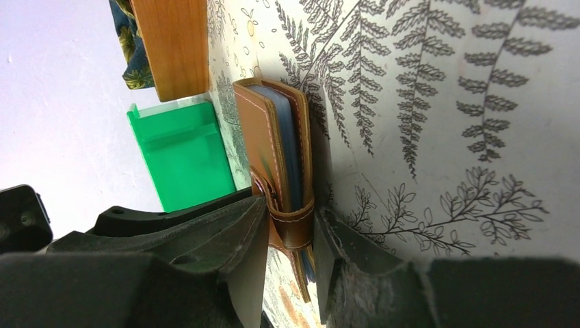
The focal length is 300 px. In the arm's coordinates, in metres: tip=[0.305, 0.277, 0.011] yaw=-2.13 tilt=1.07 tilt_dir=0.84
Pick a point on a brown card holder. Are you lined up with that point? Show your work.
Brown card holder: pixel (291, 223)
Spot straight below the gripper: (312, 194)
Offset right in the image ≈ 0.012 m, ignoring height (the point only appears left of the landing spot because of the viewpoint)
Offset up in the image ≈ 0.002 m
Image right, in the arm's axes = (cos(yaw), sin(yaw)) = (cos(-2.13), sin(-2.13)) = (-0.531, -0.848)
Image up, in the arm's axes = (-sin(yaw), cos(yaw)) = (0.848, -0.531)
Move = offset right × image right + offset up × image up = 0.012 × (-0.531, -0.848) + 0.002 × (0.848, -0.531) = (-0.005, -0.011) m
Goal = tip + move = (0.305, 0.277) + (-0.005, -0.011) = (0.300, 0.266) m
Length of the move = √((-0.005)² + (-0.011)²) = 0.012 m
Lined up (within 0.02 m)? 0.012 < 0.02, so yes
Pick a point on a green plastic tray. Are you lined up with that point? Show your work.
Green plastic tray: pixel (178, 137)
Spot straight below the gripper: (312, 194)
Offset right in the image ≈ -0.175 m
Offset up in the image ≈ -0.056 m, ignoring height (the point only appears above the landing spot because of the viewpoint)
Image right, in the arm's axes = (cos(yaw), sin(yaw)) = (cos(-2.13), sin(-2.13)) = (-0.531, -0.848)
Image up, in the arm's axes = (-sin(yaw), cos(yaw)) = (0.848, -0.531)
Move = offset right × image right + offset up × image up = -0.175 × (-0.531, -0.848) + (-0.056) × (0.848, -0.531) = (0.045, 0.178) m
Goal = tip + move = (0.305, 0.277) + (0.045, 0.178) = (0.350, 0.455) m
Length of the move = √(0.045² + 0.178²) = 0.184 m
Lined up (within 0.02 m)? 0.184 ≥ 0.02, so no
